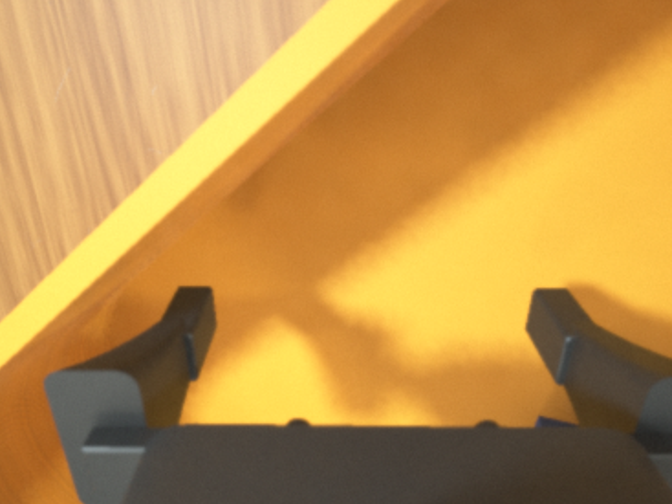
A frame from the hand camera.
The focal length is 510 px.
Euclidean distance the bin at pixel (513, 156) to the spot at (160, 72) ... 0.118 m
the bin at pixel (513, 156) depth estimate ... 0.157 m
the spot at (306, 145) observed depth ... 0.166 m
the spot at (568, 107) range from camera ... 0.150 m
the spot at (160, 72) camera range ... 0.168 m
